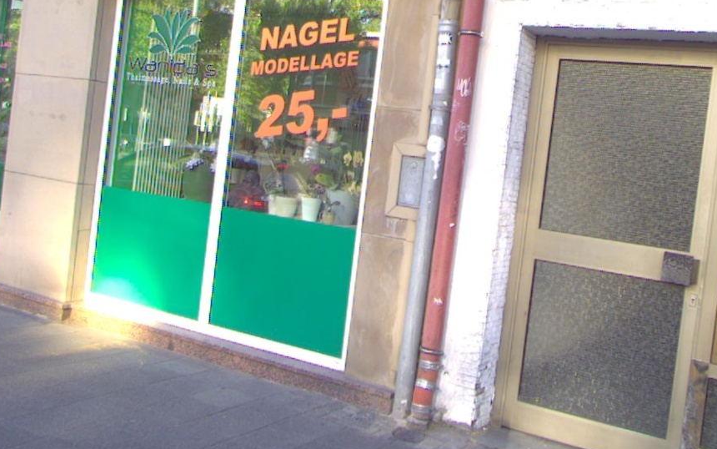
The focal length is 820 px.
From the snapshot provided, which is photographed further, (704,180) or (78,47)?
(78,47)

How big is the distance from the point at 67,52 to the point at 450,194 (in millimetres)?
3294

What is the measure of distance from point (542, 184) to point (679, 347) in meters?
1.13

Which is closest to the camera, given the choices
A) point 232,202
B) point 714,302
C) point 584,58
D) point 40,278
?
point 714,302

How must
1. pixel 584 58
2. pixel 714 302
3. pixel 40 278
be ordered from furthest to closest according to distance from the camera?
pixel 40 278, pixel 584 58, pixel 714 302

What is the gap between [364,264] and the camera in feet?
16.1

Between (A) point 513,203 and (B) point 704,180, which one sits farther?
(A) point 513,203

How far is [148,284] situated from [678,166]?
11.9ft

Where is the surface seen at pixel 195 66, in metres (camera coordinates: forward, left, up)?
(5.68, 1.11, 1.04)

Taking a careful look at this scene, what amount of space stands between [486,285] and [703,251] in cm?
116

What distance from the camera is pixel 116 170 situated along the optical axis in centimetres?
626

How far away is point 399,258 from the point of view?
4.77 m

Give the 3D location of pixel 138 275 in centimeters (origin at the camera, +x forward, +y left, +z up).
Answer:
(598, 154, -34)

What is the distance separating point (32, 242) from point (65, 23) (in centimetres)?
157

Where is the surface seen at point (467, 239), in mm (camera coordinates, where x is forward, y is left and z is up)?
(4642, -622, -77)

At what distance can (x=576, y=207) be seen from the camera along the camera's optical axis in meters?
4.60

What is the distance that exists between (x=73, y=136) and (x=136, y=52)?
0.76m

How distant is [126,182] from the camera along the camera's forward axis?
6.34 meters

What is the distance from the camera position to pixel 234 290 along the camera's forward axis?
548 cm

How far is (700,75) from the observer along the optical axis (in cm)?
416

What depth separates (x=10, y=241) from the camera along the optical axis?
254 inches

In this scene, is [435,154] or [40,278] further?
[40,278]

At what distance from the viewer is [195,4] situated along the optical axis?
6657 millimetres
